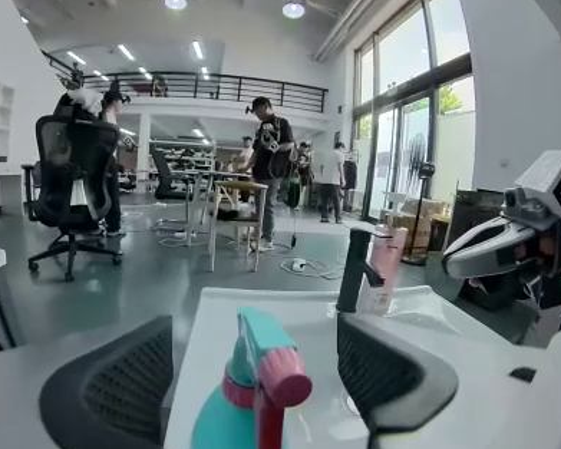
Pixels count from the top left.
From where the camera stands, is point (x=170, y=20) or point (x=184, y=372) closer? Answer: Point (x=184, y=372)
Camera-to-point (x=231, y=304) range, in cm? Answer: 43 cm
distance camera point (x=215, y=267)
I need it in cm. Answer: 171 cm
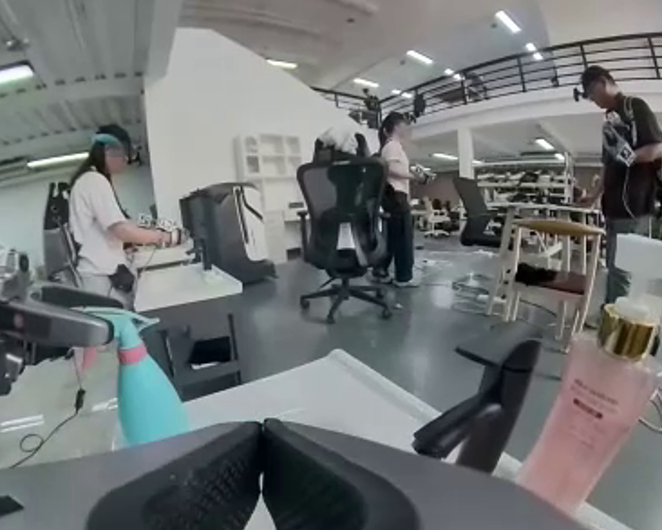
From where the camera stands, is the spray bottle at (x=143, y=389) or point (x=33, y=416) closer? Answer: The spray bottle at (x=143, y=389)
Camera-to-point (x=38, y=80) range, in cm? Answer: 164 cm
distance camera point (x=252, y=31)
I need it in cm. Answer: 568 cm
